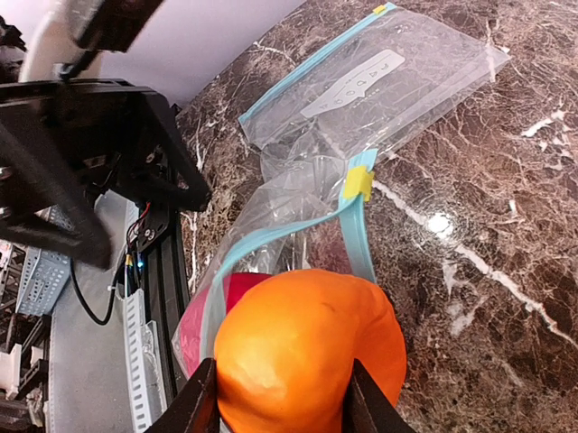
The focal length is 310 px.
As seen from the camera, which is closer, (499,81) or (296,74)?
(499,81)

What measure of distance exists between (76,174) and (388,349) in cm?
17.7

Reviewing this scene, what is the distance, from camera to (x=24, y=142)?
0.085m

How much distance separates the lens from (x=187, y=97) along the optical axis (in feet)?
1.708

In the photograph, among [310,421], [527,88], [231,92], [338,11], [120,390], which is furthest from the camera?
[231,92]

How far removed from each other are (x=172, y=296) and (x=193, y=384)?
24.0cm

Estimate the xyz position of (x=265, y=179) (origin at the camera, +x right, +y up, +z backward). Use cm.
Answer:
(-1.4, 3.4, -28.0)

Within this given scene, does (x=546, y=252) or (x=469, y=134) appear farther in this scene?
(x=469, y=134)

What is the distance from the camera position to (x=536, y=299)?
11.8cm

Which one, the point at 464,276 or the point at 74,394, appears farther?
the point at 74,394

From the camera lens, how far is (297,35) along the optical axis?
37.5cm

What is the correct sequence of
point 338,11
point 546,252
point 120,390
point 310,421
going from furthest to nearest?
point 338,11
point 120,390
point 546,252
point 310,421

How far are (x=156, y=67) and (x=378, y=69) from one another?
1.310 feet

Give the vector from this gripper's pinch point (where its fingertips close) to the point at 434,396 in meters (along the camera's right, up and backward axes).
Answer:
(0.081, -0.043, -0.037)

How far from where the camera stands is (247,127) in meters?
0.337

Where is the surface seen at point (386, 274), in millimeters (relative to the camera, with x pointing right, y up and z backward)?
(65, -35, -179)

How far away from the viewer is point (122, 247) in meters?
0.418

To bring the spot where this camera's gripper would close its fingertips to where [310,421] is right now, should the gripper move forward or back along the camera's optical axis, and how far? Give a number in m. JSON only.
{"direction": "back", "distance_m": 0.024}

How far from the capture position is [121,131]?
0.165 m

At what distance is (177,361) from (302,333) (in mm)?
231

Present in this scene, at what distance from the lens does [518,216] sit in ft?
0.460

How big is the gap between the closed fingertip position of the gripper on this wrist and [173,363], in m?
0.209

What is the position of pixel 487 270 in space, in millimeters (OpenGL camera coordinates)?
(113, -29, -142)

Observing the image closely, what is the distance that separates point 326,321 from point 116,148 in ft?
0.531

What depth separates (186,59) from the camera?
472 mm

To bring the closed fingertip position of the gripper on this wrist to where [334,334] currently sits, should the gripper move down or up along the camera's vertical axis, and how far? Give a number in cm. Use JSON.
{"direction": "up", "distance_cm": 2.1}
